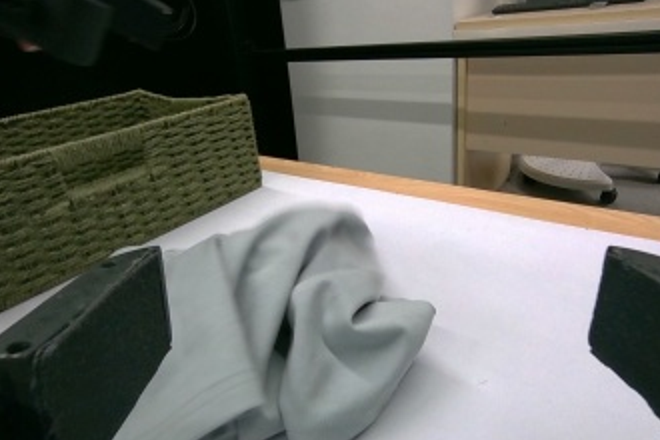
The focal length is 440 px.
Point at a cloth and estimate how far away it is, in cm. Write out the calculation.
Pixel: (289, 359)
Endpoints: (250, 231), (268, 437)
Size in pixels = sqrt((268 - 250)^2 + (437 - 231)^2) = 207 px
Actual size ≈ 11.4 cm
Distance from the camera = focal length * actual size / size in pixels = 440 * 11.4 / 207 = 24.2 cm
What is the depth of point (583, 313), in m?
0.29
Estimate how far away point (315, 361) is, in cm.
21.8
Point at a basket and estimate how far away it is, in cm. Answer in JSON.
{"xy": [53, 187], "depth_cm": 38.1}
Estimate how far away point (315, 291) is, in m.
0.23
